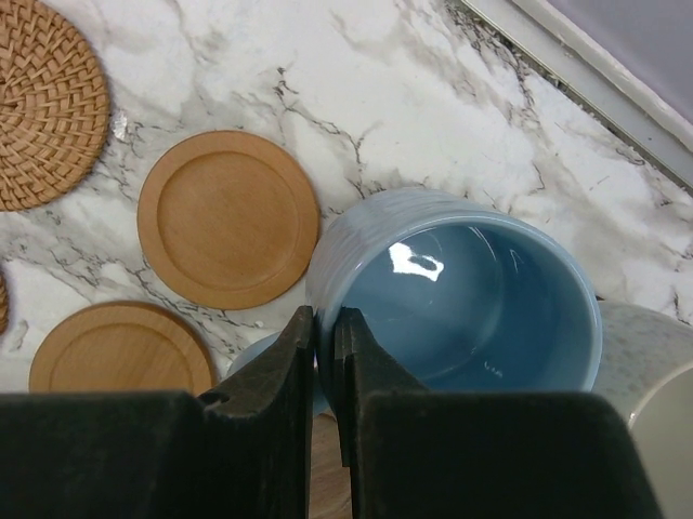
Based on this photo, what's the distance between the spot at column 595, row 105 and the spot at column 364, row 293?
A) 4 centimetres B) 9 centimetres C) 37 centimetres D) 18 centimetres
D) 18 centimetres
Based on this photo, what's the distance between the spot at column 75, row 215 and the spot at column 302, row 251?
A) 17 centimetres B) 11 centimetres
B) 11 centimetres
Based on this photo, what's the distance between the spot at column 318, row 347 and the spot at column 383, row 298?
A) 14 centimetres B) 5 centimetres C) 8 centimetres
C) 8 centimetres
Compared with the spot at column 302, row 251, is the spot at column 318, row 347 closer to the camera?
A) No B) Yes
B) Yes
Say how much deeper the spot at column 595, row 105 sits than the spot at column 75, row 215.
A) 7 centimetres B) 2 centimetres C) 4 centimetres D) 1 centimetre
C) 4 centimetres
